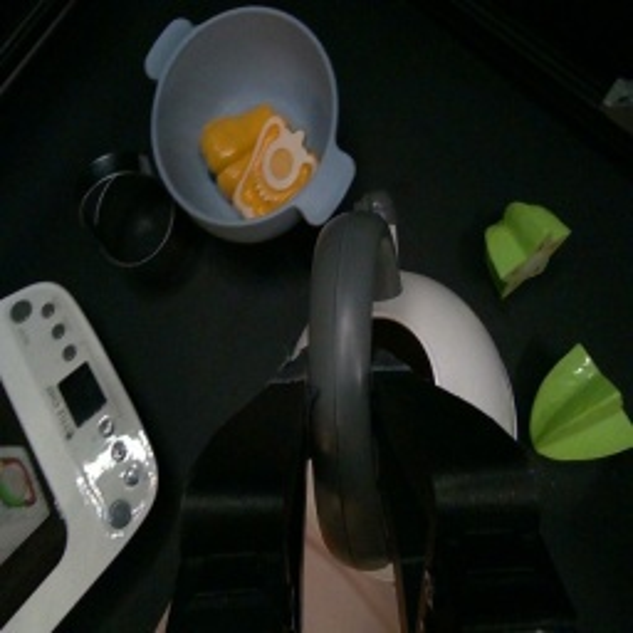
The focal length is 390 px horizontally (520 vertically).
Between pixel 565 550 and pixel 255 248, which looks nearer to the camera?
pixel 565 550

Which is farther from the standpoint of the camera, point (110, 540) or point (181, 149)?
point (181, 149)

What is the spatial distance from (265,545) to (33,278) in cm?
36.0

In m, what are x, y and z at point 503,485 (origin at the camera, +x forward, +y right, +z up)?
(0.072, 0.035, -0.023)

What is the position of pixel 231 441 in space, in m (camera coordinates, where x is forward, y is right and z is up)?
(0.085, -0.019, -0.020)

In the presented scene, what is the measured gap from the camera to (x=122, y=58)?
378mm

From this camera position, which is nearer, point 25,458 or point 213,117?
point 25,458

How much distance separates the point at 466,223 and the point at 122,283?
0.905ft

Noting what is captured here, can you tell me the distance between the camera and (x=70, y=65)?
0.386 metres

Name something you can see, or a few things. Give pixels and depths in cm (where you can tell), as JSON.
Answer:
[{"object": "grey-blue bowl", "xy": [250, 117], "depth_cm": 30.5}, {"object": "kettle", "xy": [441, 349]}, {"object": "dark ring", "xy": [117, 206]}]

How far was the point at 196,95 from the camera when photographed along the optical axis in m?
0.307

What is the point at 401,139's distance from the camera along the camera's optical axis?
0.312 m

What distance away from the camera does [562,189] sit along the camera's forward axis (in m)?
0.284

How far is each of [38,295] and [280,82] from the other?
22.5 centimetres

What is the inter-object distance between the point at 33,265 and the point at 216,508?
0.358m

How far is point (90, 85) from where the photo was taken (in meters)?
0.376

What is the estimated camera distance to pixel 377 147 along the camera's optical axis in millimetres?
314

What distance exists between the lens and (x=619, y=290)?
26.2cm
